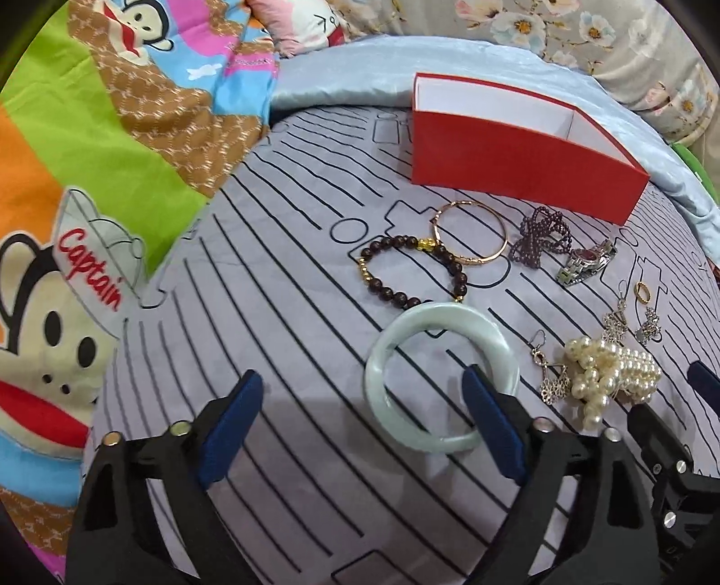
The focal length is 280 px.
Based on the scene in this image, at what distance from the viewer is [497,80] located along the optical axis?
350 millimetres

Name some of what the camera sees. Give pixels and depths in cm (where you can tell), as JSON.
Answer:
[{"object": "dark beaded bracelet", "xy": [412, 275]}, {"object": "pale green jade bangle", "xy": [443, 374]}, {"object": "wristwatch", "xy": [585, 263], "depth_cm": 14.6}, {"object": "thin gold bangle", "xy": [470, 234]}, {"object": "cartoon-monkey blanket", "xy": [90, 180]}]

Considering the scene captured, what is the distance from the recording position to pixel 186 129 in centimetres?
27.7

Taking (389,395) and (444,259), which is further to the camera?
(444,259)

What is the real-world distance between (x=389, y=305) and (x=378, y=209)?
0.08 metres

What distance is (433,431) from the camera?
0.372ft

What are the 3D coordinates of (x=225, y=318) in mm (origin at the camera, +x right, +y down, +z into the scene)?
(-81, 16, 152)

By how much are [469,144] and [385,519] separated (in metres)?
0.23

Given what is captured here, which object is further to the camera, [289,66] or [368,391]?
[289,66]

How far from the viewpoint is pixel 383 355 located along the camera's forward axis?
0.414 ft

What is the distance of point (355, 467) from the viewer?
0.11 metres

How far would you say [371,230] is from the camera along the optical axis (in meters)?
0.18

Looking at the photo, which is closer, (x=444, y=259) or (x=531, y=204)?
(x=444, y=259)

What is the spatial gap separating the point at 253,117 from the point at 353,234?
0.970 feet

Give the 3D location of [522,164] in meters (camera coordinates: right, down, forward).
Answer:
(0.126, -0.099, 0.171)

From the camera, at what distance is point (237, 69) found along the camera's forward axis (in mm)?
347

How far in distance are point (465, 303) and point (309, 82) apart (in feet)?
1.35

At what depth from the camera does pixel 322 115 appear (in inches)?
12.68
